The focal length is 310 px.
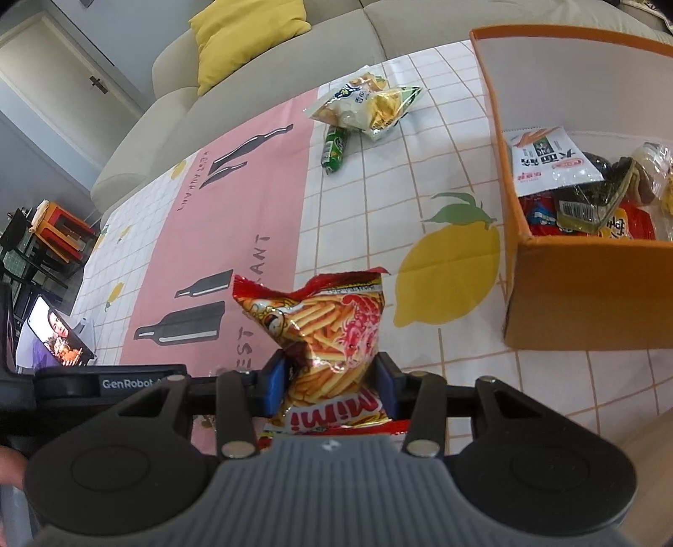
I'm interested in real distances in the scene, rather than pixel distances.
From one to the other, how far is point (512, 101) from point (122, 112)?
316.1 cm

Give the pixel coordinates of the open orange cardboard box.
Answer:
(585, 286)

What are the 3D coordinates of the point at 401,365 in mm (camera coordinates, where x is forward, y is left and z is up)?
(200, -45, -53)

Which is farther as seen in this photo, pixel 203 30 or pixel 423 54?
pixel 203 30

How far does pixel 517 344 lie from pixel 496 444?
0.13 m

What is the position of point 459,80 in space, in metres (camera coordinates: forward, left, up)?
(0.320, -0.163, 0.262)

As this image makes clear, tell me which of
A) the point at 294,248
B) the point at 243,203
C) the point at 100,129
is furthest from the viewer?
the point at 100,129

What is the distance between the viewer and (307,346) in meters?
0.12

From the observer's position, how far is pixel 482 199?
0.23m

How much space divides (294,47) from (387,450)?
35.34 inches

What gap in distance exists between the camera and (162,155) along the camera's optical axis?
0.74m

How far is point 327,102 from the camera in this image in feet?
1.02

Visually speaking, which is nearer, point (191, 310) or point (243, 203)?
point (191, 310)

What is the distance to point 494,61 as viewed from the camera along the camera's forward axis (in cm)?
18.1

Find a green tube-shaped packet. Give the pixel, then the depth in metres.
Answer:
(335, 150), 0.319 metres

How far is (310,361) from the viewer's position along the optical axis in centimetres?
11.4

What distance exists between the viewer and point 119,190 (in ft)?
2.62

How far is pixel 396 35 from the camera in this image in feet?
1.61

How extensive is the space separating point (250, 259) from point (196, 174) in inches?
12.20
